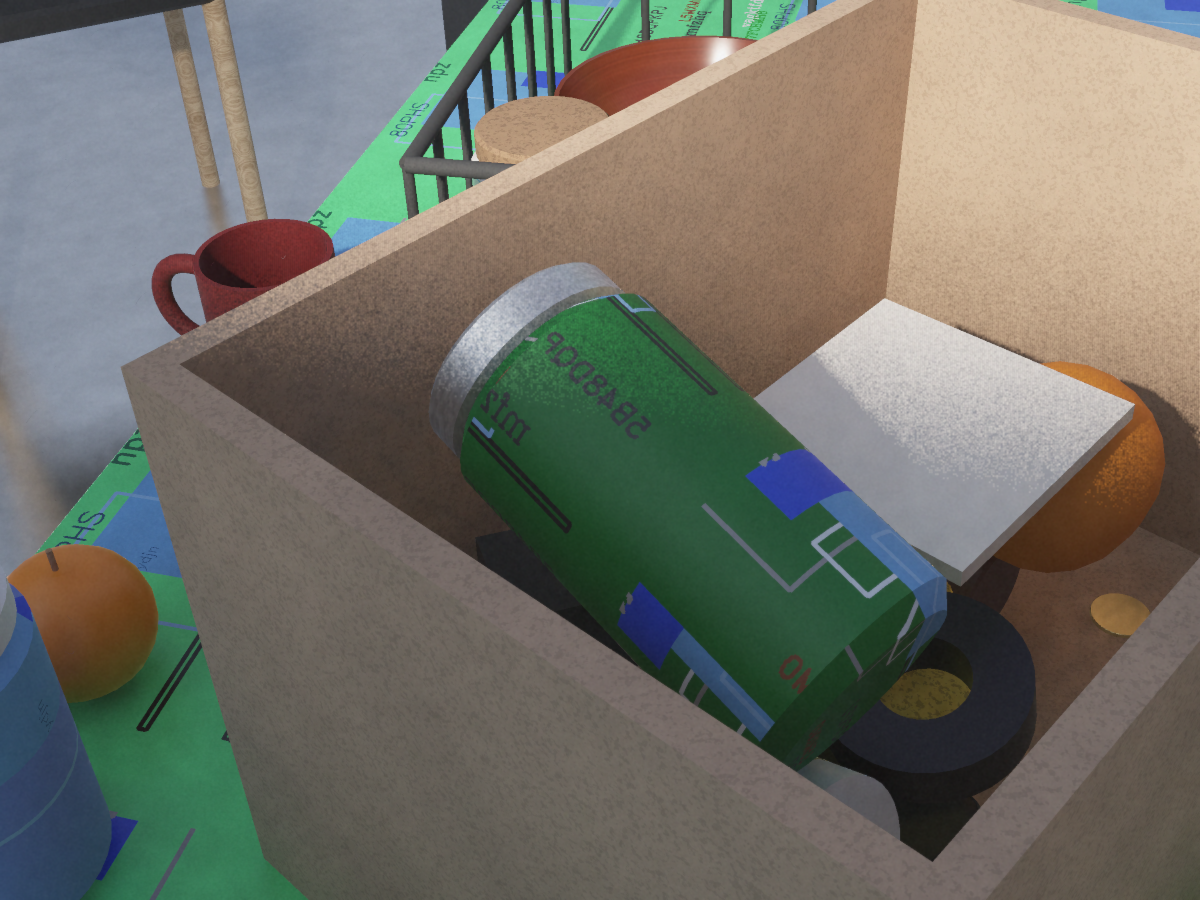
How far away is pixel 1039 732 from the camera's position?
56.0 cm

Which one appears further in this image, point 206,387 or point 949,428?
point 949,428

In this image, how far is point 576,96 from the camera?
36.11 inches

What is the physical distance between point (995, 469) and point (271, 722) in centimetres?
25.0

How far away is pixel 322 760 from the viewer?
1.419 ft

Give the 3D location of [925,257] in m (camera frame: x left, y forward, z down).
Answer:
(-0.148, 0.659, -0.087)

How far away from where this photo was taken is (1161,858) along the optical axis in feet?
1.274

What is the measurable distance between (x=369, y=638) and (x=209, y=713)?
0.820 ft

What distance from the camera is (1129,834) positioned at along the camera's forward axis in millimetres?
336

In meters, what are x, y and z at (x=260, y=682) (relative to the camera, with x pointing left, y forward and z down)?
(0.102, 0.437, 0.070)

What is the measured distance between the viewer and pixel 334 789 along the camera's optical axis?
0.438 meters

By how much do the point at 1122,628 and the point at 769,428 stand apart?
28.7cm

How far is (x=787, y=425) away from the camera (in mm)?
514

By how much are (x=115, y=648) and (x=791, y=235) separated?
0.317 metres

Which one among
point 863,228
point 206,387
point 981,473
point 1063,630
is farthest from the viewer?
point 863,228

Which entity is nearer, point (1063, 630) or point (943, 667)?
point (943, 667)

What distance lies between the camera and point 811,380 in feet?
1.746

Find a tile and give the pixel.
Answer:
(942, 430)
